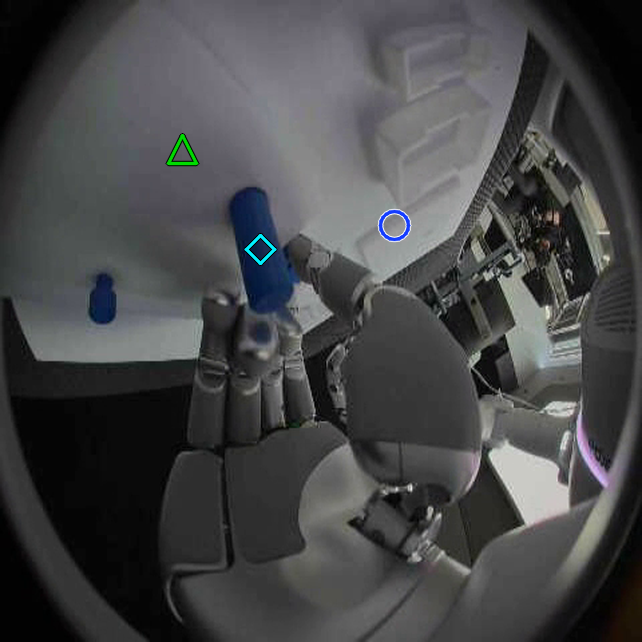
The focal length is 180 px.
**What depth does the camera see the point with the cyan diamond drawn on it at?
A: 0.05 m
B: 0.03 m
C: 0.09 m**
A: 0.05 m

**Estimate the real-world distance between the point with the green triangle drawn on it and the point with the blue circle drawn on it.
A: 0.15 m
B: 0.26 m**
A: 0.15 m

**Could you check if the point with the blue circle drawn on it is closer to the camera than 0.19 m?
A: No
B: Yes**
B: Yes

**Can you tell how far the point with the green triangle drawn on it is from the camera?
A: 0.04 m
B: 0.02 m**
A: 0.04 m

